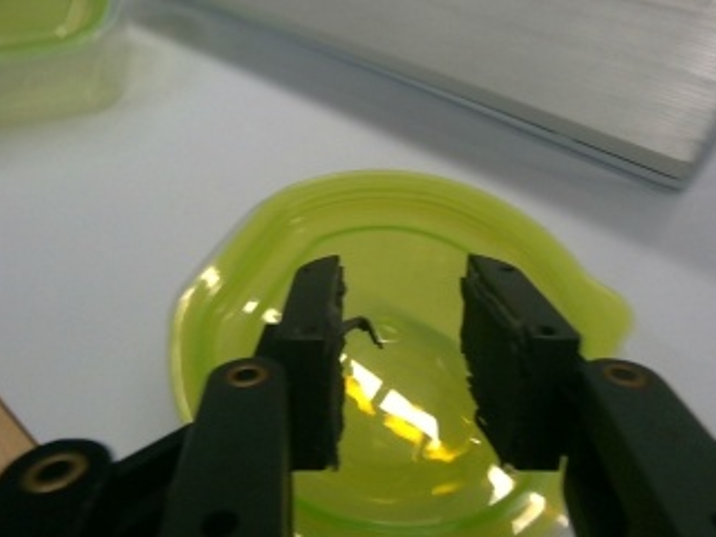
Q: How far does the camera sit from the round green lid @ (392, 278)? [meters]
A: 0.190 metres
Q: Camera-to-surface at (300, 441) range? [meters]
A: 0.076 metres
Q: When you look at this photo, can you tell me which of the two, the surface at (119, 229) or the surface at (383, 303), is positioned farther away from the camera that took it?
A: the surface at (119, 229)
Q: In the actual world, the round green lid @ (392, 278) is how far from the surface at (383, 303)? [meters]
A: 0.010 metres
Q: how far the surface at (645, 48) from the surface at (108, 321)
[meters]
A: 0.307 metres
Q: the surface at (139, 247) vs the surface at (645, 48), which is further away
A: the surface at (645, 48)
